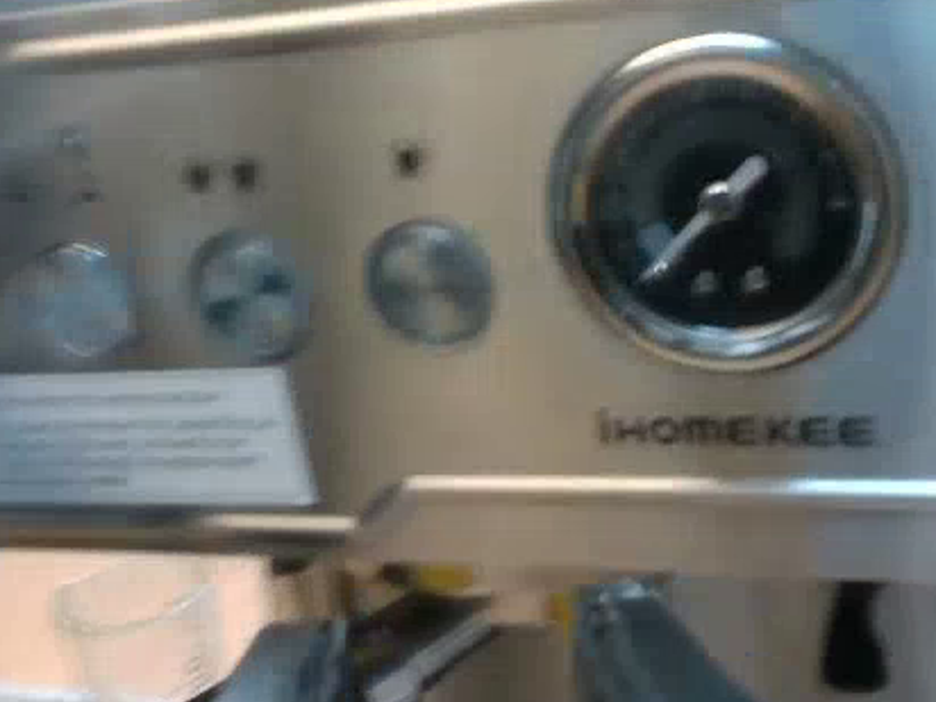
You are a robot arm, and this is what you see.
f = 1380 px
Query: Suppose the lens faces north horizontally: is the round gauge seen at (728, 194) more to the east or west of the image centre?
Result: east
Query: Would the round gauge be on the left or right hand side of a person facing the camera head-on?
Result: left
